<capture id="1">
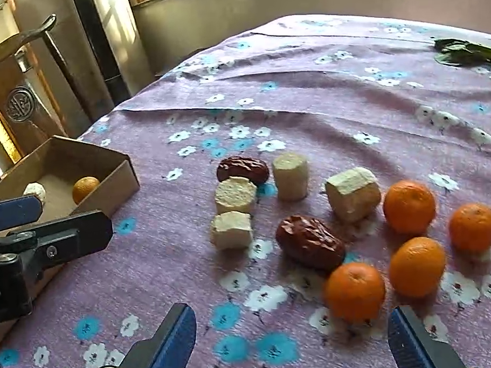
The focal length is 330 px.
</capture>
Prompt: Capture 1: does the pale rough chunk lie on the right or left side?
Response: Right

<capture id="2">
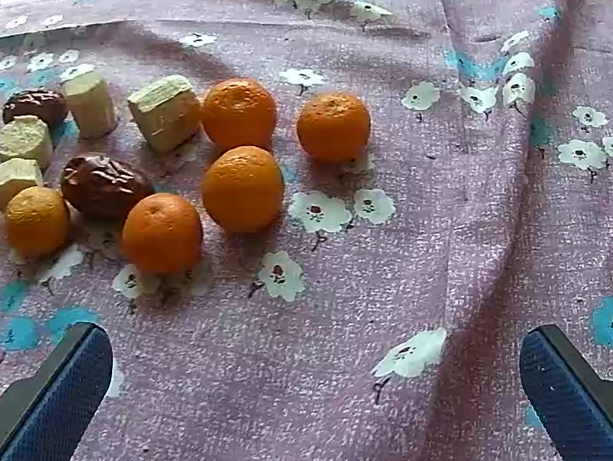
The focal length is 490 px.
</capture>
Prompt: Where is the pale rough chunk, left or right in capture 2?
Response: Left

